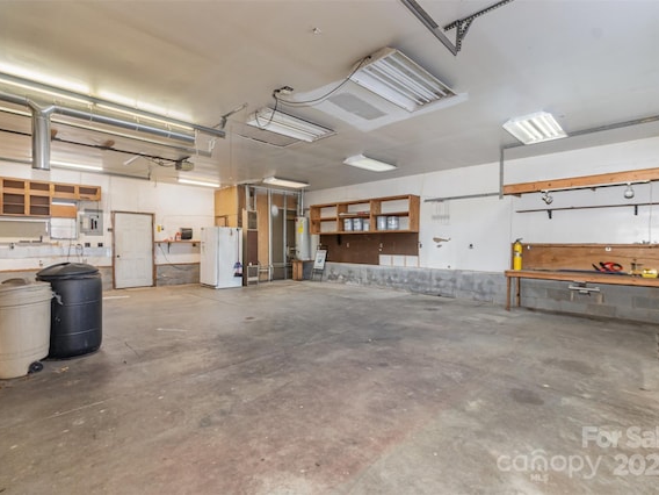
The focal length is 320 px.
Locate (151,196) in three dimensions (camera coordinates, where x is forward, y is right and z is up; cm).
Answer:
(885, -488, 139)

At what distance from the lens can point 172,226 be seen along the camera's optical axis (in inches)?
366

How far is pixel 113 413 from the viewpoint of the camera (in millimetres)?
2347

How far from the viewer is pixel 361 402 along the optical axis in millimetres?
2495

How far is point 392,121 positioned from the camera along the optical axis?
4328 millimetres

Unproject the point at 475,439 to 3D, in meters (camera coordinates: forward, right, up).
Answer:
(2.02, 0.92, -1.21)

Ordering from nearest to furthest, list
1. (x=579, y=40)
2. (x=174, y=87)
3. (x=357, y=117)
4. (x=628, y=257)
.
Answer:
(x=579, y=40), (x=174, y=87), (x=357, y=117), (x=628, y=257)

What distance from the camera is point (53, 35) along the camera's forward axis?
2.63 meters

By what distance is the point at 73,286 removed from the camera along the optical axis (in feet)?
11.2

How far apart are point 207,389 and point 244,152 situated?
4422 mm

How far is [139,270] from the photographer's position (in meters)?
8.69

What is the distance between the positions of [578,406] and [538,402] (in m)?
0.27

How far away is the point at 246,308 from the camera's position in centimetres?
595

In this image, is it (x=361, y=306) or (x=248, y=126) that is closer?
(x=248, y=126)

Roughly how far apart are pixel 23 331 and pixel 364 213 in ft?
22.9

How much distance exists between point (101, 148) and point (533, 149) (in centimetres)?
752

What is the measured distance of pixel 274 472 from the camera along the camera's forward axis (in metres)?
1.73

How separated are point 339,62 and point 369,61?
30cm

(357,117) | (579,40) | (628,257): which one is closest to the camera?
(579,40)

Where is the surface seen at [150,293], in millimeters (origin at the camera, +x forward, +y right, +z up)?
(7788, -4323, -1104)

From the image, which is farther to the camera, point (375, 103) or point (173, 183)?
point (173, 183)

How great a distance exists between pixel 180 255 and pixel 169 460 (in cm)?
839
